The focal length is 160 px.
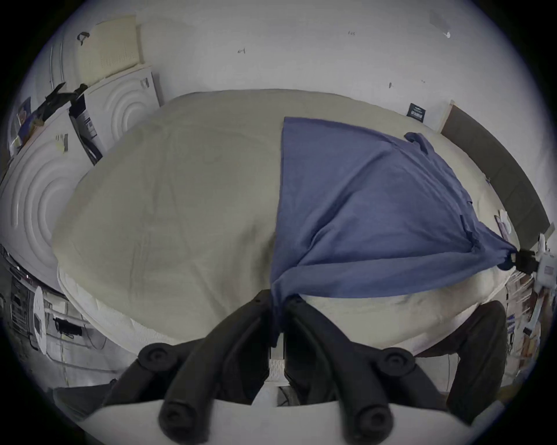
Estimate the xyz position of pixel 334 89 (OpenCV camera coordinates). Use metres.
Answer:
(0.350, -0.843, 0.776)

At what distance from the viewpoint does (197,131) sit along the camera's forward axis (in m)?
0.370

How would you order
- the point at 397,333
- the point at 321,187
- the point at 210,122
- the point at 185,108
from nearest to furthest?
the point at 397,333 < the point at 321,187 < the point at 210,122 < the point at 185,108

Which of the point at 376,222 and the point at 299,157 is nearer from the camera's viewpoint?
the point at 376,222

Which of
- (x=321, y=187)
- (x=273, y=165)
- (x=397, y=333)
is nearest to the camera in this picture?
(x=397, y=333)

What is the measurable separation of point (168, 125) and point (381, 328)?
2.405ft

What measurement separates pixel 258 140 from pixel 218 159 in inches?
3.92

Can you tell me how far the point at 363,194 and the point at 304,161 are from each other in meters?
0.119

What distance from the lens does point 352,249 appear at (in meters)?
0.188

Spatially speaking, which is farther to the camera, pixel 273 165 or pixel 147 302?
pixel 273 165

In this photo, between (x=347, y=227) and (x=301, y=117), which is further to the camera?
(x=301, y=117)

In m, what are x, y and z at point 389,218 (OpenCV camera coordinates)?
(0.167, -0.008, 0.213)

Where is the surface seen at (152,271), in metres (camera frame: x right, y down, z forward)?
(-0.167, 0.064, 0.170)

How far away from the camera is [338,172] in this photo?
0.264m

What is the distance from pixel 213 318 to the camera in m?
0.149

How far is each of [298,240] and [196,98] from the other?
0.949 metres

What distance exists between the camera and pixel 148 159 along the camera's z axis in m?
0.306

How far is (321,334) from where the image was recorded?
0.198ft

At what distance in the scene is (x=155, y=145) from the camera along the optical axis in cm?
34.6

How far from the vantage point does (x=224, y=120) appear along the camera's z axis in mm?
405

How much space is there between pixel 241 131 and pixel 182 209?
254mm

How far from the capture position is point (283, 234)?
203 mm

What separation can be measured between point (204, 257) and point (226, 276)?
0.038 m
